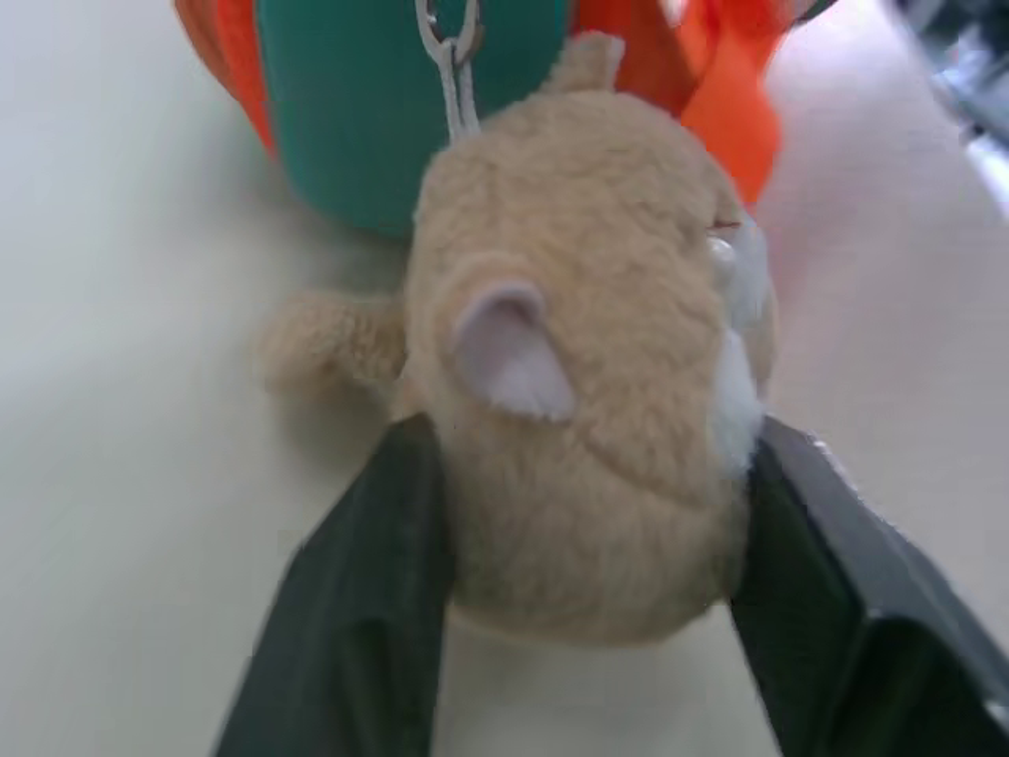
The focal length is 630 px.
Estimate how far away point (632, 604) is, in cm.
7.5
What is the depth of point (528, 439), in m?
0.07
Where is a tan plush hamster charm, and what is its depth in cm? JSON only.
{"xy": [609, 369], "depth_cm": 7.5}
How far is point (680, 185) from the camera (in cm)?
8.5
